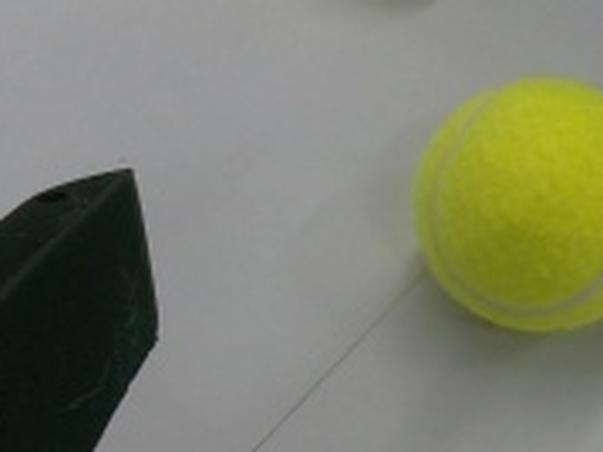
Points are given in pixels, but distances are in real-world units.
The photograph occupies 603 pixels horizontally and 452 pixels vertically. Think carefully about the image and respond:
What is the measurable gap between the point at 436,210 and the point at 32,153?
0.130 metres

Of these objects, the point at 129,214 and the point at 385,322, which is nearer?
the point at 129,214

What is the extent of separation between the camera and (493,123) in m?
0.169

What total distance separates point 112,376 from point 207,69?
18.8 centimetres

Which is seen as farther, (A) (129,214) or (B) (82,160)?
(B) (82,160)

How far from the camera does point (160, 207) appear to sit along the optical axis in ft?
0.741

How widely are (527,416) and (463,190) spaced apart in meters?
0.065

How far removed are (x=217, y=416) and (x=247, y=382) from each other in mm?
12

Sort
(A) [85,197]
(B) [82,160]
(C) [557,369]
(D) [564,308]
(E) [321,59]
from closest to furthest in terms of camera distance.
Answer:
(A) [85,197], (D) [564,308], (C) [557,369], (B) [82,160], (E) [321,59]

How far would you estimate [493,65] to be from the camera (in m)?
0.268

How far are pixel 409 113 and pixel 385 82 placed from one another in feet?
0.054

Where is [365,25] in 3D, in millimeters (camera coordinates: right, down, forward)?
(25, -75, 279)

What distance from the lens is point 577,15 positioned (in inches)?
11.36

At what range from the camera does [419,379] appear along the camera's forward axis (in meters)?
0.192

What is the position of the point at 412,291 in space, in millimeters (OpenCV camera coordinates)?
(32, 19, 209)

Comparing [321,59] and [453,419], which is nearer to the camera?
[453,419]

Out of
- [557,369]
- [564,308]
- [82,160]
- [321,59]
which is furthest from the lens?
[321,59]

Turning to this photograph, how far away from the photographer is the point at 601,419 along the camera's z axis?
7.27 inches

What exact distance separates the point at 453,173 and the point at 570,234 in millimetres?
31

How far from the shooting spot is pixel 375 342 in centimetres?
19.9

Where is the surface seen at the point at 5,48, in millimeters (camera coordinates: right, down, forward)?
(-98, -59, 268)

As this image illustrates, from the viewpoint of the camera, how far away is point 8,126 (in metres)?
0.245

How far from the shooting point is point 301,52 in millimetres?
269
